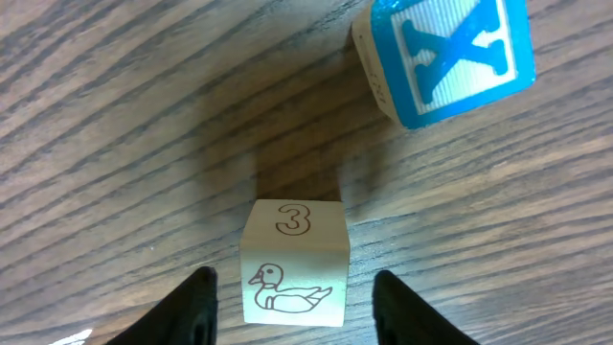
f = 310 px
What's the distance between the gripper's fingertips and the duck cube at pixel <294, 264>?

1.3 centimeters

